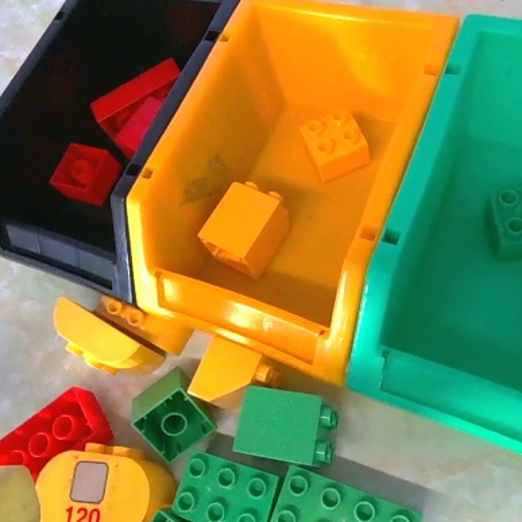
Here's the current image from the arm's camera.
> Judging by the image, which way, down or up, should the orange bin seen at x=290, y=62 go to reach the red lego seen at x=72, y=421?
down
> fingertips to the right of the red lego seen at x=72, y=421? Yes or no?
yes
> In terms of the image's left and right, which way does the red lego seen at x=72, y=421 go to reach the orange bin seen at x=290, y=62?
right
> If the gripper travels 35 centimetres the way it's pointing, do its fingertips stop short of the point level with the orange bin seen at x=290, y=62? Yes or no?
no
